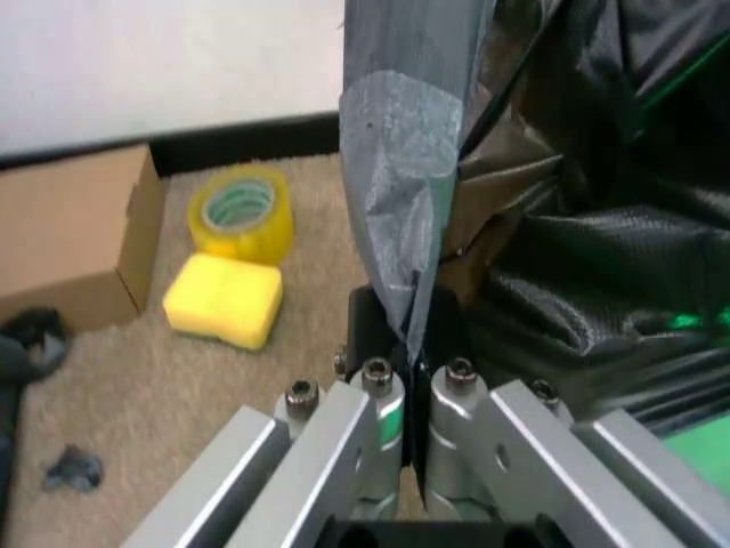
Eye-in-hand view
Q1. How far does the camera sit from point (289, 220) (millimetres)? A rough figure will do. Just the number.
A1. 438

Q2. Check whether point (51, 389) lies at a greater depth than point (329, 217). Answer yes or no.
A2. no

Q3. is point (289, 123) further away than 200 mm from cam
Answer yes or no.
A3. yes

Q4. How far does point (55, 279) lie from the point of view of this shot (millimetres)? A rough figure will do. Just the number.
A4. 346

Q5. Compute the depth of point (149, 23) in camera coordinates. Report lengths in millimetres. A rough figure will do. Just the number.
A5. 450

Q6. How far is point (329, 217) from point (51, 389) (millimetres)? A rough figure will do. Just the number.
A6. 309

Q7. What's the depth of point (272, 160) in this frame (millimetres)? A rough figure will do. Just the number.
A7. 555

